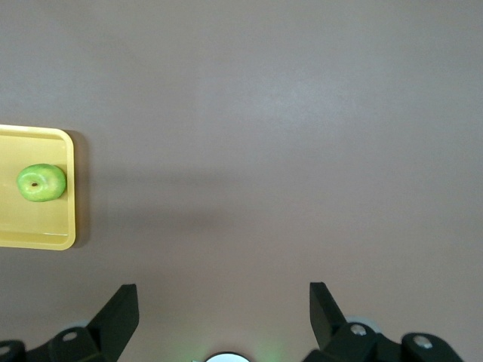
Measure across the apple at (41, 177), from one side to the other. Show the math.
Actual span ≈ 7.5 cm
Opposite edges: (41, 164), (41, 201)
Span in pixels = 201 − 164 = 37 px
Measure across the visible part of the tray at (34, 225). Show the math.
Actual span ≈ 26.1 cm
Opposite edges: (37, 127), (37, 248)
Span in pixels = 248 − 127 = 121 px
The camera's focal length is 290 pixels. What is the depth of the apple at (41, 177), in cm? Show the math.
Distance = focal length × actual span / span in pixels = 290 × 7.5 / 37 = 58.8 cm
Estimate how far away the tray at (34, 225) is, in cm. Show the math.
Distance = focal length × actual span / span in pixels = 290 × 26.1 / 121 = 62.6 cm
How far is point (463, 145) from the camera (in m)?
0.62
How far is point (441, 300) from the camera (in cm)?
68.5
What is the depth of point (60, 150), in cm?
62.0
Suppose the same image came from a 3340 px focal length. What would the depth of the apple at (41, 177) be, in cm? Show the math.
Distance = focal length × actual span / span in pixels = 3340 × 7.5 / 37 = 677.0 cm
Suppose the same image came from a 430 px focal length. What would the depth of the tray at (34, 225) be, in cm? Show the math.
Distance = focal length × actual span / span in pixels = 430 × 26.1 / 121 = 92.8 cm
